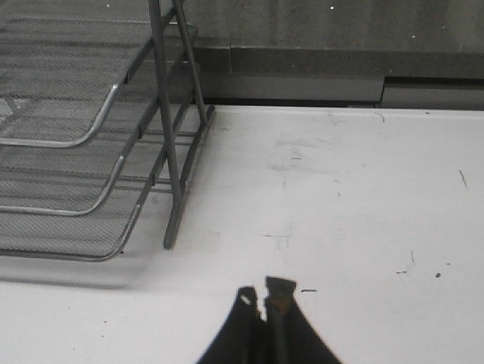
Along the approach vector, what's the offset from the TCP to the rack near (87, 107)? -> Around 0.264 metres to go.
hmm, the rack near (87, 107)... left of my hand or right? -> Left!
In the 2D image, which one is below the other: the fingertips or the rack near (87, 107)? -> The fingertips appear below the rack near (87, 107) in the 2D image.
